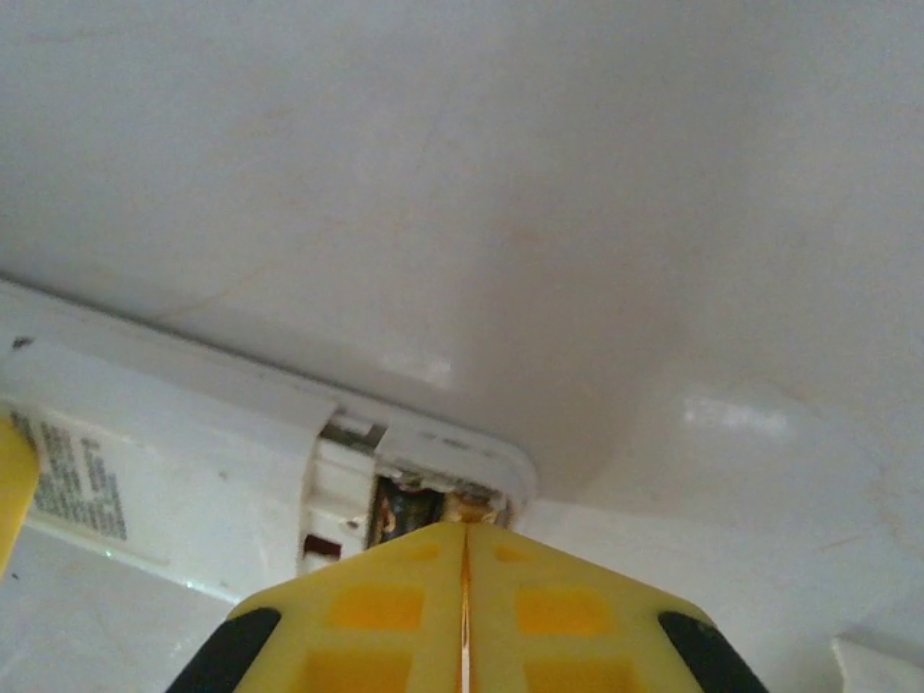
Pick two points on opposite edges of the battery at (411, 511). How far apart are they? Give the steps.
True size ≈ 1.2 cm
Endpoints: (371, 511), (441, 511)
Apparent size = 441 − 371 = 70 px
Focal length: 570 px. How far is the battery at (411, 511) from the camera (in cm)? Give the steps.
Depth = focal length × true size / apparent size = 570 × 1.2 / 70 = 9.8 cm
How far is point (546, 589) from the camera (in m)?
0.070
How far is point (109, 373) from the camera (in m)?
0.094
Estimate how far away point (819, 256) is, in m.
0.070
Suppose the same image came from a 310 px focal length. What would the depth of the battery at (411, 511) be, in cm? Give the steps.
Depth = focal length × true size / apparent size = 310 × 1.2 / 70 = 5.3 cm
